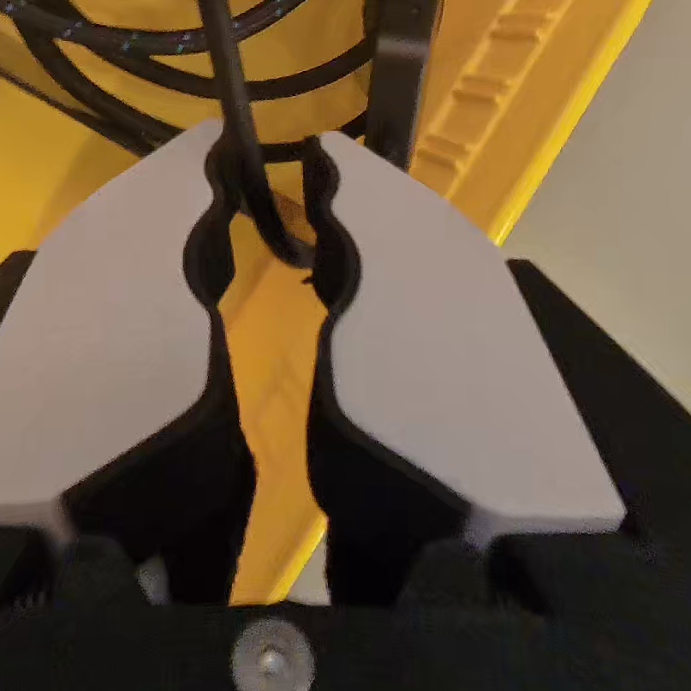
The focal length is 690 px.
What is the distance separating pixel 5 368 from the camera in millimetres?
75

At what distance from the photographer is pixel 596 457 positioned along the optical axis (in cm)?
7.6

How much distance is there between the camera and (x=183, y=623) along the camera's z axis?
5.6 cm

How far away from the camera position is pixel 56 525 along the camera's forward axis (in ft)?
0.21

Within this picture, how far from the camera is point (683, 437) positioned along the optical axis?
0.258 feet

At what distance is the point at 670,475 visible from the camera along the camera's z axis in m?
0.07

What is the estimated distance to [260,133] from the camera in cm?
25.7

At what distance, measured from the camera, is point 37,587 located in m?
0.07

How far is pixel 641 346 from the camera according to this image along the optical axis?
36.7 cm
